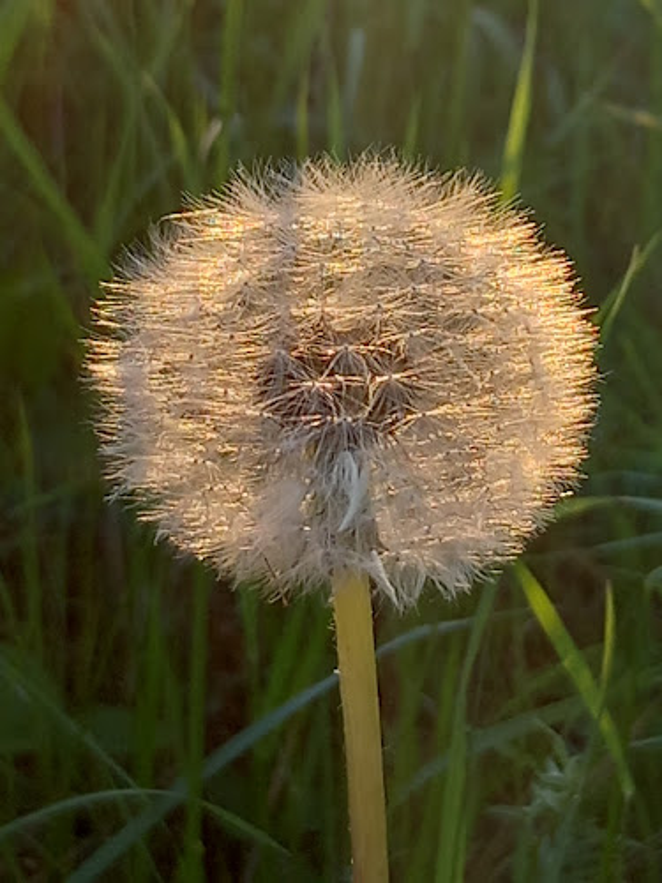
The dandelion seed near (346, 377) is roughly 1.8 inches across.
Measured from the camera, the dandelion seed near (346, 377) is 7.9 inches away.
